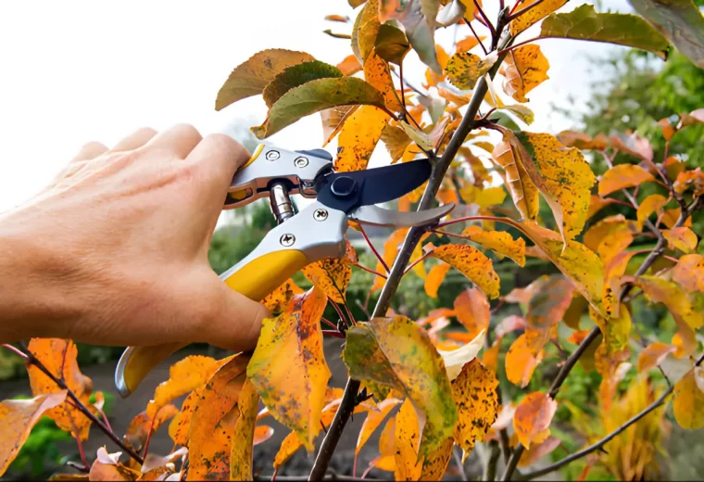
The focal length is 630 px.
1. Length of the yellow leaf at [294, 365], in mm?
About 72 millimeters
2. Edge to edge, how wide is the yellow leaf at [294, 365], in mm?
About 37 millimeters
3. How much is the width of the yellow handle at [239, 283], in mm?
About 19 millimeters
